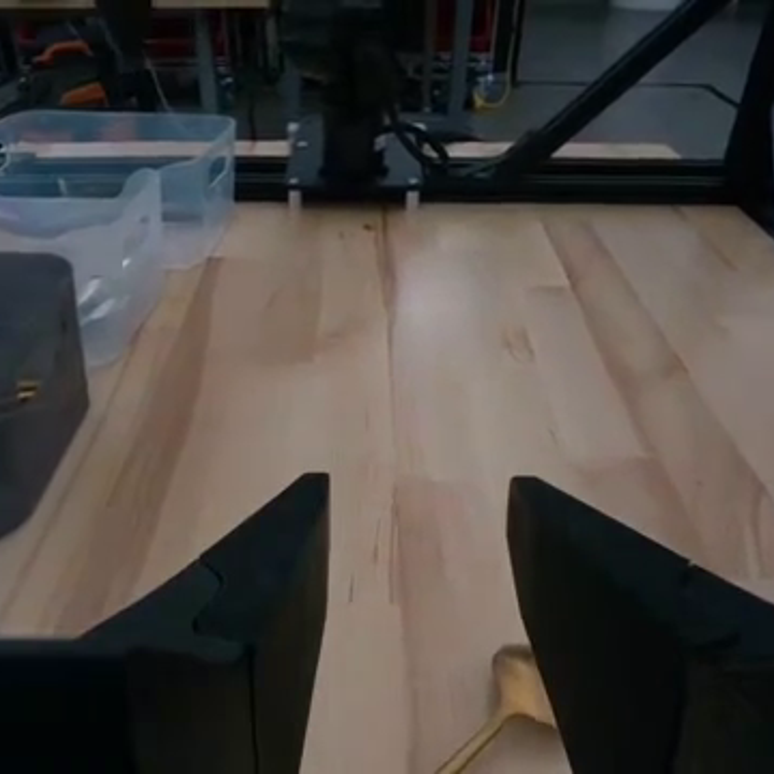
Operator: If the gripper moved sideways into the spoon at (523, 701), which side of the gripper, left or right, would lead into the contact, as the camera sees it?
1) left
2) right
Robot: 2
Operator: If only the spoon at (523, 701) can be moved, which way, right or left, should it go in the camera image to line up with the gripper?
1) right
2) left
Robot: 2
